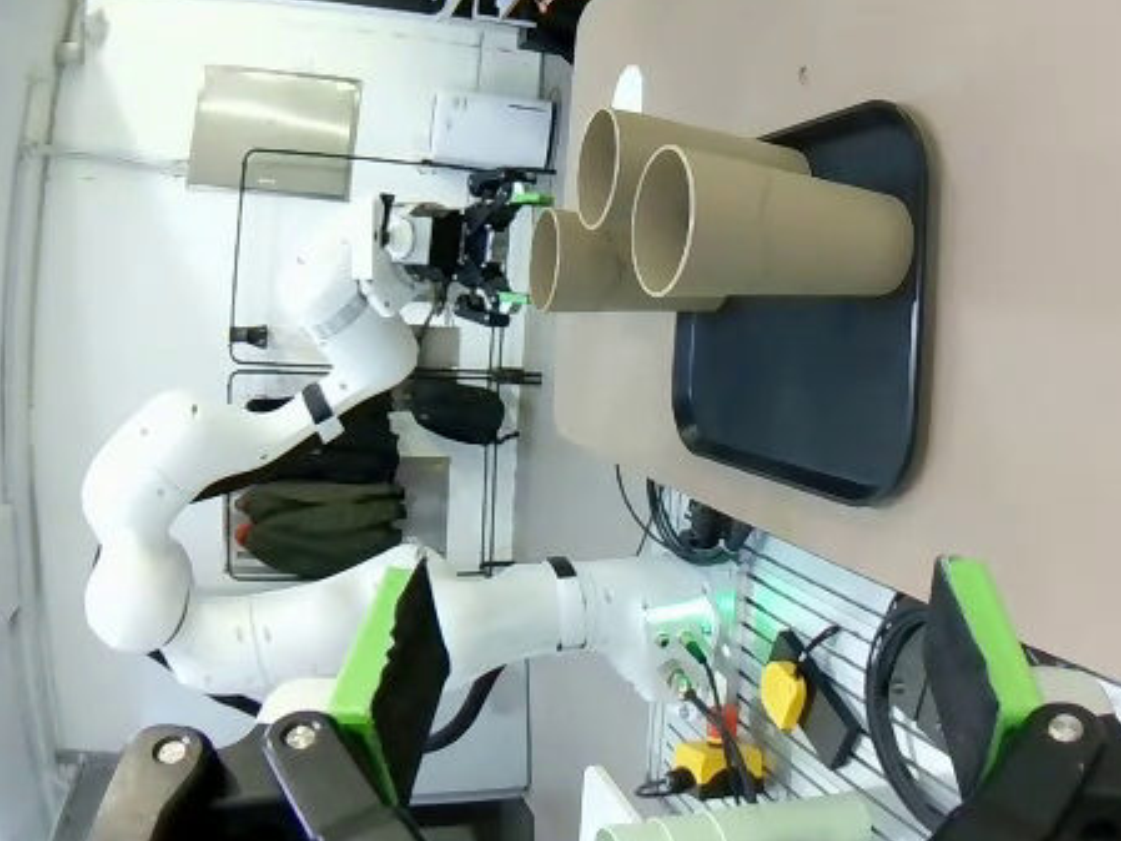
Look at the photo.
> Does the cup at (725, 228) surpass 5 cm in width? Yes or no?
Yes
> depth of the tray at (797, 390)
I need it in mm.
658 mm
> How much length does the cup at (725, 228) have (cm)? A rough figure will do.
17 cm
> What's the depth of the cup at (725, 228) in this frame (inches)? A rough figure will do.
19 in
